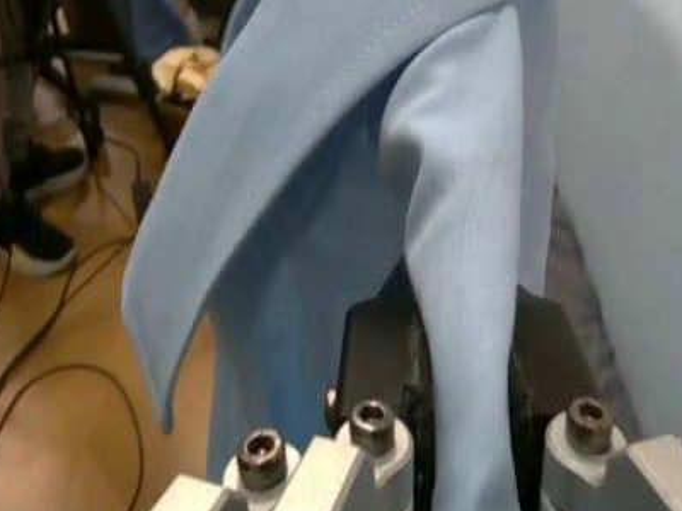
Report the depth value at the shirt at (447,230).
About 4.2 inches.
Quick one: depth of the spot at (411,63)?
About 4.6 inches.
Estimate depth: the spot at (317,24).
About 5.0 inches.
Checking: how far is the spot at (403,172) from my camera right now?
About 4.7 inches.
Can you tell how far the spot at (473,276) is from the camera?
About 4.1 inches.
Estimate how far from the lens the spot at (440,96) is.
About 4.5 inches.
